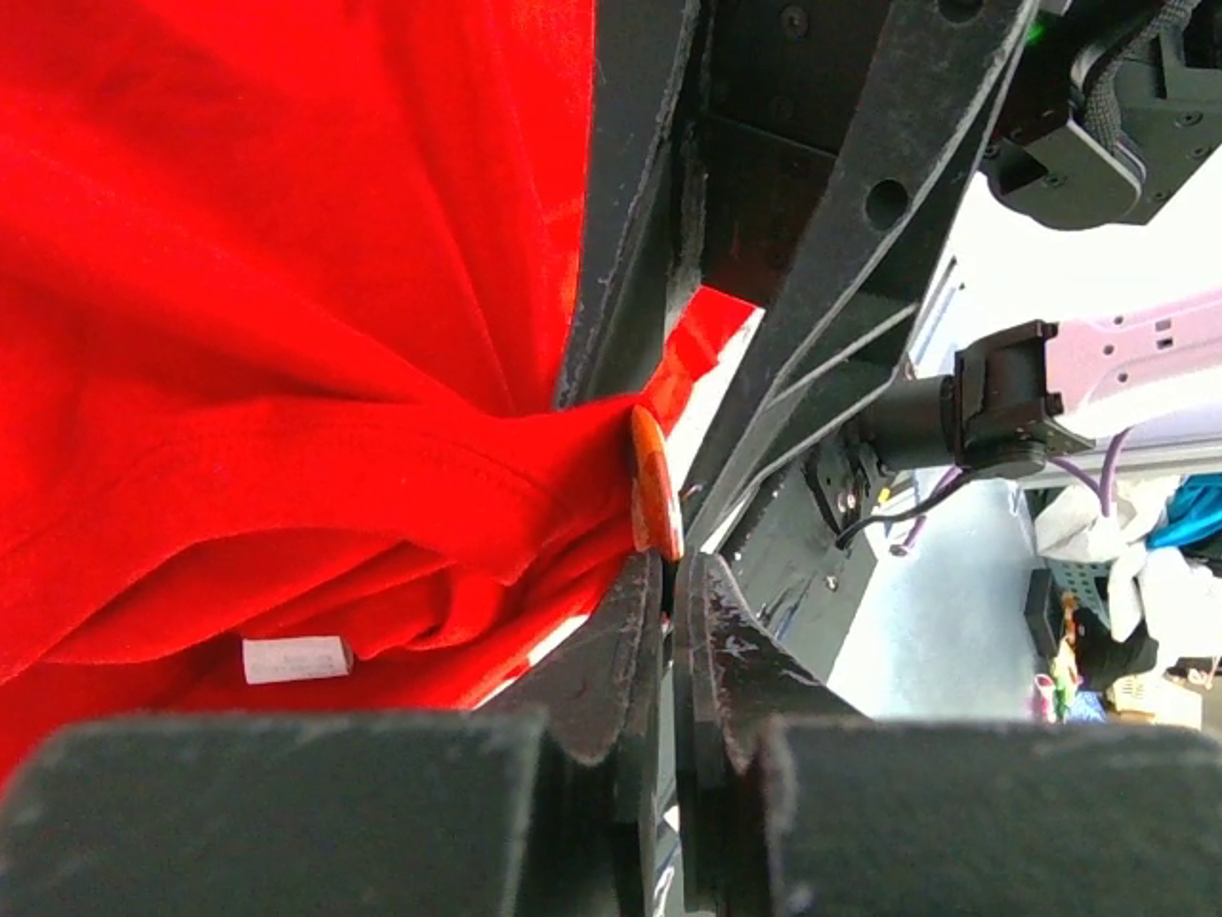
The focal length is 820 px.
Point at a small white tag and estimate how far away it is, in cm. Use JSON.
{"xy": [296, 658], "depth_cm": 21.4}
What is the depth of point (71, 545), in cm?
17.2
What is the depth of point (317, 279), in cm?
25.5
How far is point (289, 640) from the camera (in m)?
0.21
